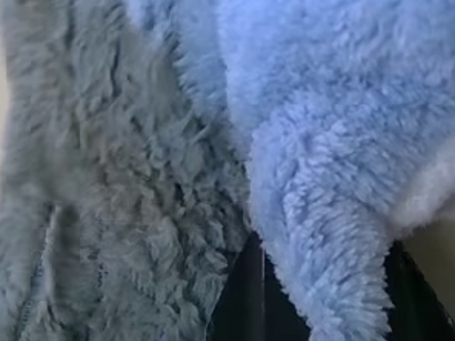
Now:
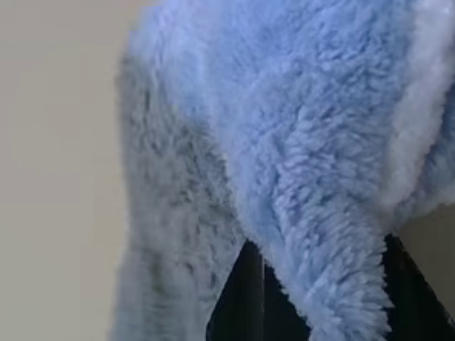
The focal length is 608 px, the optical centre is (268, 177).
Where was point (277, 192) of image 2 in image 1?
moved
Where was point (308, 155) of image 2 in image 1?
moved
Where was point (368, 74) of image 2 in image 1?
moved
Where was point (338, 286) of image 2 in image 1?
moved
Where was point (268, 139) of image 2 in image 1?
moved
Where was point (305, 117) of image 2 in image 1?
moved
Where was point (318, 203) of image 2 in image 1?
moved
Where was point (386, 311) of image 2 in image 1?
on the gripper
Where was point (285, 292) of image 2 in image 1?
on the gripper
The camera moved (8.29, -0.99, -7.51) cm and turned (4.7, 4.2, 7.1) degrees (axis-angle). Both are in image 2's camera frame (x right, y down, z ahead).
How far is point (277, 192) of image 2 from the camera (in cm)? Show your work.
In image 1: it moved, so can't triangulate
Depth ≈ 9.0 cm
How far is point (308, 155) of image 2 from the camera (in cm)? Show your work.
In image 1: it moved, so can't triangulate
Depth ≈ 9.0 cm
